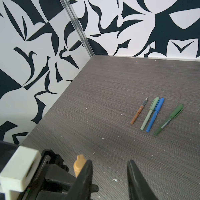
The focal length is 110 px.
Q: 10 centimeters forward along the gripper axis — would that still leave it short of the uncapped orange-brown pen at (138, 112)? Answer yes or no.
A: yes
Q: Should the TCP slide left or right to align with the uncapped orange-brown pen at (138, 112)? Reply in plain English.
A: From what I can see, right.
